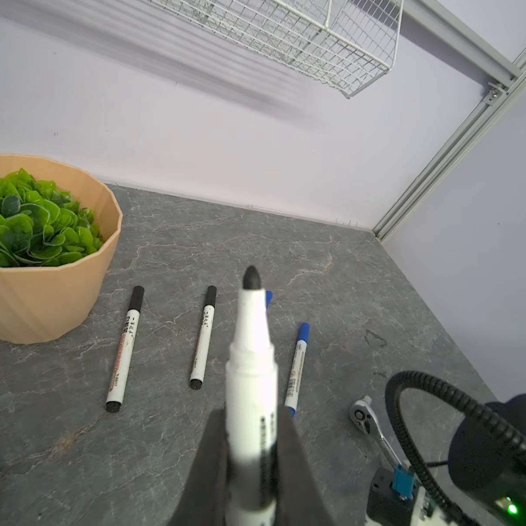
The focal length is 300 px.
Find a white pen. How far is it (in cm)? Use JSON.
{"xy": [133, 314], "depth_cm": 33.7}
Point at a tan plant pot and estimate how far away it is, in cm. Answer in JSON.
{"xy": [28, 303], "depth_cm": 22.9}
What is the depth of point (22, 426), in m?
0.245
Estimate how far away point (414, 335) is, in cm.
56.3
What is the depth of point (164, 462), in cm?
26.9
